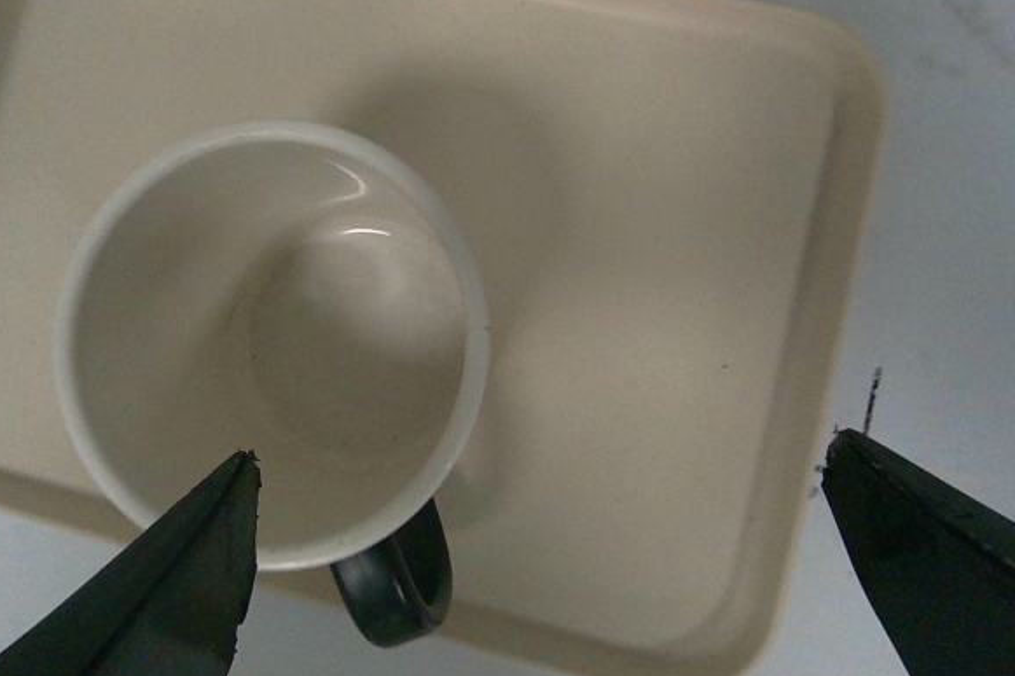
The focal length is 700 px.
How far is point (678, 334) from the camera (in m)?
0.229
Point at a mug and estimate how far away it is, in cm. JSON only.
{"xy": [275, 299], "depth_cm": 23.4}
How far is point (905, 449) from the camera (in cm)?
22.1
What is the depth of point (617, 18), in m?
0.243
